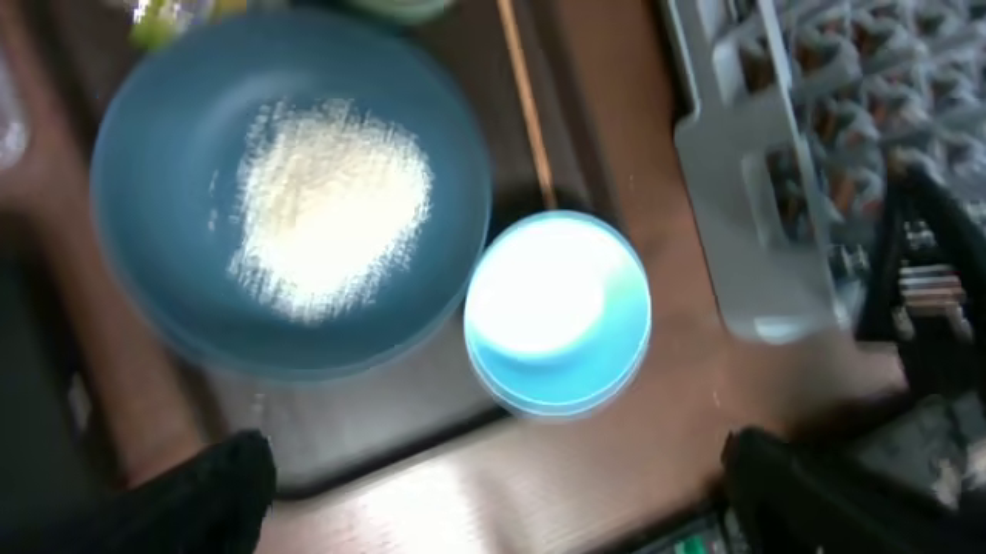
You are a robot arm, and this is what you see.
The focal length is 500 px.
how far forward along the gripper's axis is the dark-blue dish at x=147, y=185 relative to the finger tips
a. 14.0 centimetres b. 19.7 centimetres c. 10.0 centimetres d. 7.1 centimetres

b. 19.7 centimetres

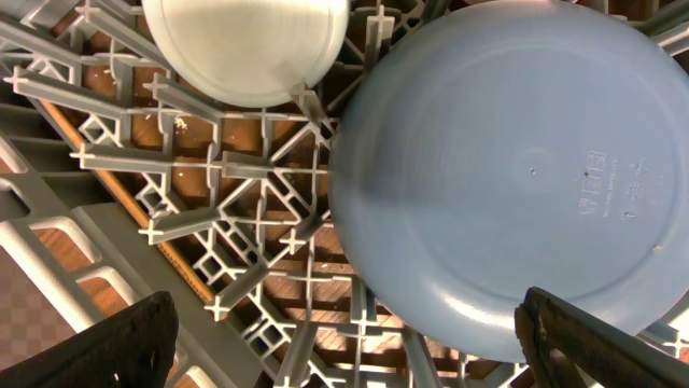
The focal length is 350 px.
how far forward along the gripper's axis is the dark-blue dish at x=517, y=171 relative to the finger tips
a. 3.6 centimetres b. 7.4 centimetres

b. 7.4 centimetres

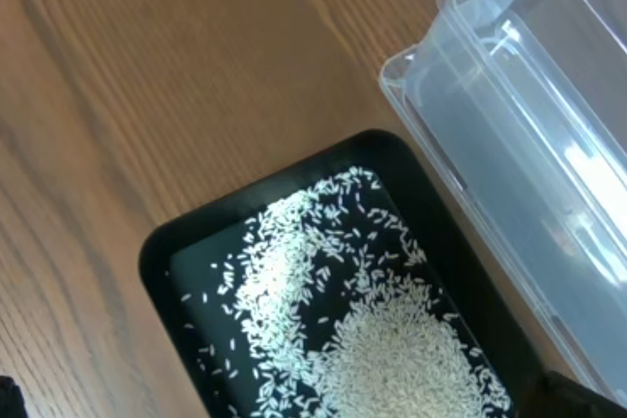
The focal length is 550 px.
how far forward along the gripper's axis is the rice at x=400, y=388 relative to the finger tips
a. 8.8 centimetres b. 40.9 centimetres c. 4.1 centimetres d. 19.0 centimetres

d. 19.0 centimetres

